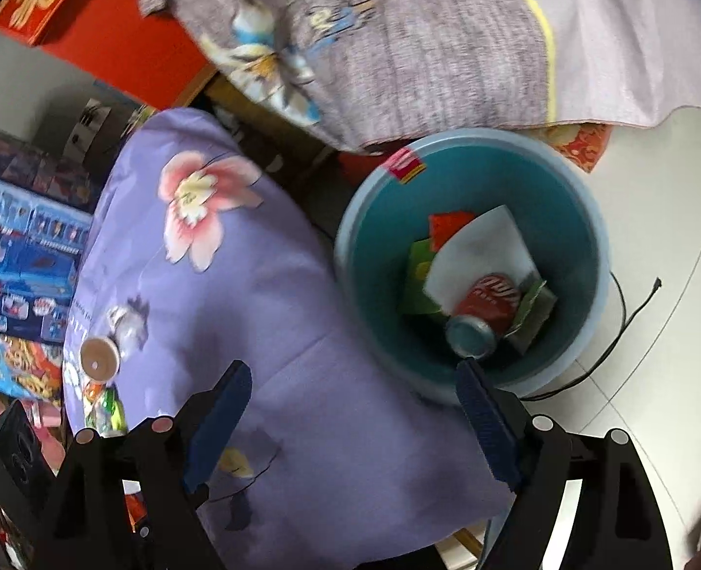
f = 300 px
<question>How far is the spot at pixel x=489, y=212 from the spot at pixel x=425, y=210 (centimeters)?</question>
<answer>7.8</answer>
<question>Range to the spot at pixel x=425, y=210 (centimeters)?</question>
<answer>33.2</answer>
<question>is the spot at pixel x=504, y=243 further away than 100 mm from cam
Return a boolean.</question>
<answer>true</answer>
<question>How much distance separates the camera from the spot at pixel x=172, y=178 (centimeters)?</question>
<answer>29.0</answer>
